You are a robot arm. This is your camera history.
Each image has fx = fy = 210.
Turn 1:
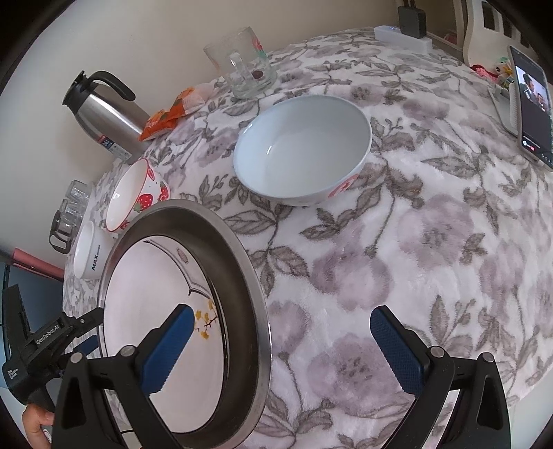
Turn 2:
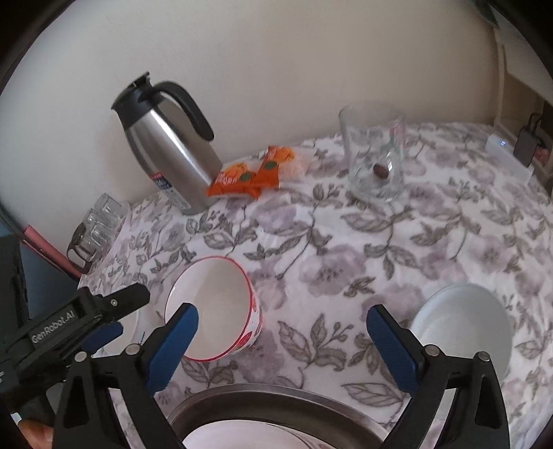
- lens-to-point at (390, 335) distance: 7.9 centimetres
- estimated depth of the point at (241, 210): 34.0 centimetres
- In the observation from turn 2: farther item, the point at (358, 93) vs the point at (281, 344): The point at (358, 93)
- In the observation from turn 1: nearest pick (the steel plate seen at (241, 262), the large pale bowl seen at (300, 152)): The steel plate
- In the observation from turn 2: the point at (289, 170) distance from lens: 30.4 centimetres
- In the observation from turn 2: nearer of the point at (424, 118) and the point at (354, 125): The point at (354, 125)
